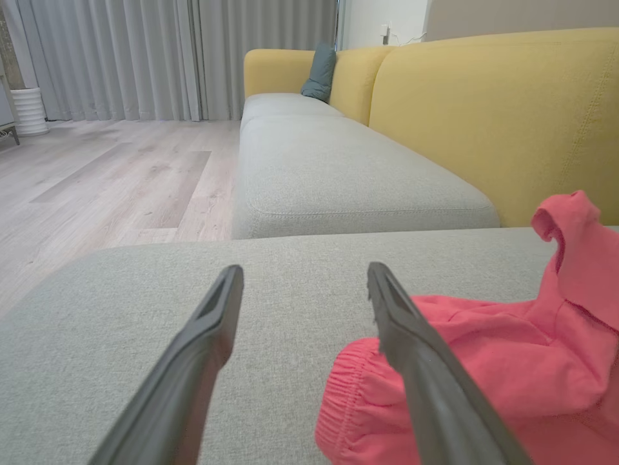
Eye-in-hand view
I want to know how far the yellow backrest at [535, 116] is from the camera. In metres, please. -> around 0.645 metres
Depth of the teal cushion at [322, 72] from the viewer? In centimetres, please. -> around 226.4 centimetres
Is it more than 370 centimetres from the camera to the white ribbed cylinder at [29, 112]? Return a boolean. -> false
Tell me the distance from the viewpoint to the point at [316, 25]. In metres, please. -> around 3.292 metres
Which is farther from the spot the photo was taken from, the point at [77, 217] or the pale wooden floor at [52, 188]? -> the pale wooden floor at [52, 188]
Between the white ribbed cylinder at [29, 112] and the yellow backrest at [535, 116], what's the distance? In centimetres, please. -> around 343.2 centimetres
